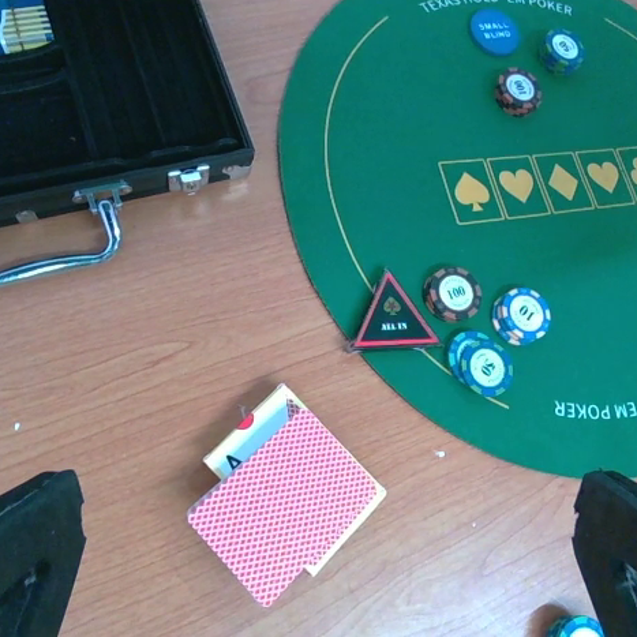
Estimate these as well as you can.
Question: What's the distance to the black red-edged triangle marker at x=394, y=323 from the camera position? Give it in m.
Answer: 0.365 meters

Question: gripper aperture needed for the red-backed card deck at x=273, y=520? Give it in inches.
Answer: 3.5 inches

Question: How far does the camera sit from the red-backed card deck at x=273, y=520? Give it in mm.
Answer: 294 millimeters

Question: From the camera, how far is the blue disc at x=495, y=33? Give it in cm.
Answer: 47.8 centimeters

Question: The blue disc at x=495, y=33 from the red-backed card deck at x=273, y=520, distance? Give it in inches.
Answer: 17.7 inches

